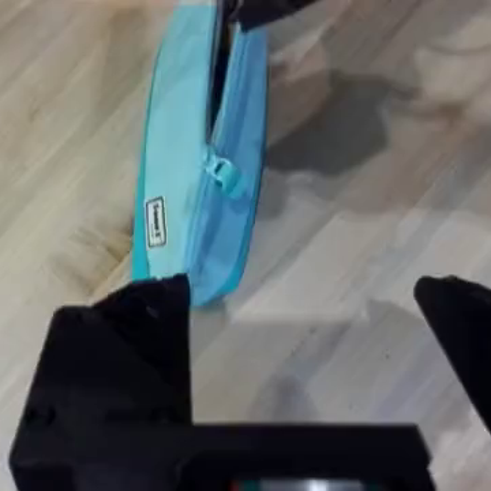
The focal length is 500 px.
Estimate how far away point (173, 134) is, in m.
0.310
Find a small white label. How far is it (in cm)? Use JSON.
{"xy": [157, 232], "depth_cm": 32.2}
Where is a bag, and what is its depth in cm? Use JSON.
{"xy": [202, 156], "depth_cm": 27.6}
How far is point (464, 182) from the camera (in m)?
0.348
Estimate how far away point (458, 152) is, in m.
0.354
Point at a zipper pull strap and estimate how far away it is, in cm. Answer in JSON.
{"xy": [224, 171], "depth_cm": 27.2}
